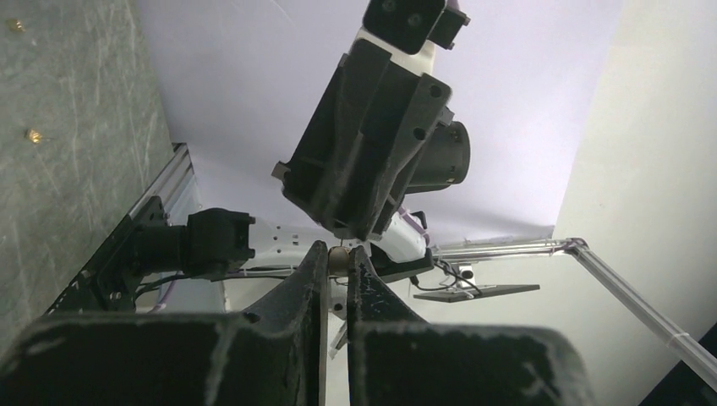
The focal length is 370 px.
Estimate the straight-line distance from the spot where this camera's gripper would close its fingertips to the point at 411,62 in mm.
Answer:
128

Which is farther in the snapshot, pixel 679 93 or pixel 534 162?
pixel 679 93

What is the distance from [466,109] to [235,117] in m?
0.461

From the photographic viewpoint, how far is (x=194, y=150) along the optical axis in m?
0.726

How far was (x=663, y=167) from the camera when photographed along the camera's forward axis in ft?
3.391

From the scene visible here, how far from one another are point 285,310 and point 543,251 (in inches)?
38.60

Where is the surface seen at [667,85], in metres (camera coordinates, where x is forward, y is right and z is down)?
(0.903, 0.776, -0.301)

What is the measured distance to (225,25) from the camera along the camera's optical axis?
2.038 ft

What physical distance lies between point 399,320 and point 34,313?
382mm

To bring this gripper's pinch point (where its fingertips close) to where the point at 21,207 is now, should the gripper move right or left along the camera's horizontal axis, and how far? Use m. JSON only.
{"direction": "left", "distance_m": 0.279}

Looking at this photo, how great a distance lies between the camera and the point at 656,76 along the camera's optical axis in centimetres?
88.8

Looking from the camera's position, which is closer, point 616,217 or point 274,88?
point 274,88

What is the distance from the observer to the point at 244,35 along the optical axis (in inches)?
24.88

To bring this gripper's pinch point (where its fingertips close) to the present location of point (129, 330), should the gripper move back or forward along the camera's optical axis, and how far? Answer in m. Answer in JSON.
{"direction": "back", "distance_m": 0.116}

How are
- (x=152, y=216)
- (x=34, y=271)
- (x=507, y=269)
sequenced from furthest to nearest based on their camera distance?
(x=507, y=269)
(x=152, y=216)
(x=34, y=271)

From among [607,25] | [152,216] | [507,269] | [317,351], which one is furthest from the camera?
[507,269]

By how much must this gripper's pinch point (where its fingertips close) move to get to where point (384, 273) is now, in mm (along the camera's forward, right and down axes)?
(408, 47, 87)

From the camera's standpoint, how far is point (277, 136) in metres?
0.730

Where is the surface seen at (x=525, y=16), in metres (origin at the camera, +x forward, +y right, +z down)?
(0.669, 0.311, -0.349)

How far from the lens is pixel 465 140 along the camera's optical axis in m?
0.304

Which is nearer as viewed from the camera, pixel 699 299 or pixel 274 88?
pixel 274 88

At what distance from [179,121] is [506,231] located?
0.786 meters

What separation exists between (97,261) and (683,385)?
2.273 m

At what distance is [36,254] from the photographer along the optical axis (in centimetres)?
32.0

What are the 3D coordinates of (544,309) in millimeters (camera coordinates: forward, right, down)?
(1215, 628, 351)

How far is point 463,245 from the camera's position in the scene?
0.916 metres

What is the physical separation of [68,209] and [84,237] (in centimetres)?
3.8
